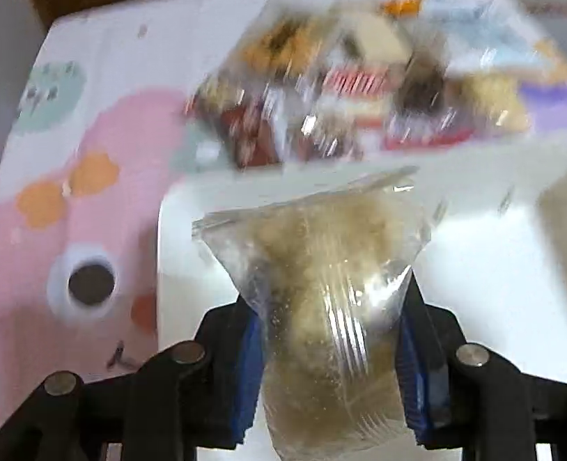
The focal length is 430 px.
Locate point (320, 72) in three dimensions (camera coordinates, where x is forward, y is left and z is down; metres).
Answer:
(0.364, -0.032, -0.140)

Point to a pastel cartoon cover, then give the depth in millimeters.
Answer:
(96, 168), 343 millimeters

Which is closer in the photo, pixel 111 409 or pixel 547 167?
pixel 111 409

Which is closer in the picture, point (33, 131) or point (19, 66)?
point (33, 131)

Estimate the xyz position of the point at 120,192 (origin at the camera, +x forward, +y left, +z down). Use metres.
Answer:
(0.329, 0.133, -0.027)

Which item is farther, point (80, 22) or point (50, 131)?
point (80, 22)

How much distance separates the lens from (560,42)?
3.665 feet

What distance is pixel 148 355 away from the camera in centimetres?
26.3

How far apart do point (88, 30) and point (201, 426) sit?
527 millimetres

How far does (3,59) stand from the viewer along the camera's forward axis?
1109 mm

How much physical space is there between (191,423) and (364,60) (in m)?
0.377

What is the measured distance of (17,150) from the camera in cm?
36.0

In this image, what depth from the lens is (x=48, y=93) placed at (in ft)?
1.305

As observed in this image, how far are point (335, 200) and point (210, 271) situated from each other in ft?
0.506

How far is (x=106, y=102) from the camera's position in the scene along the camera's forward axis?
38.4 centimetres

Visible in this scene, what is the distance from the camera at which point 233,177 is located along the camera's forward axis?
24.9 cm

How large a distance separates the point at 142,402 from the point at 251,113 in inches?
11.50

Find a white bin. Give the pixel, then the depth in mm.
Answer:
(507, 272), 273 mm

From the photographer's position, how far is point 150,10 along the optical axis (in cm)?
46.5
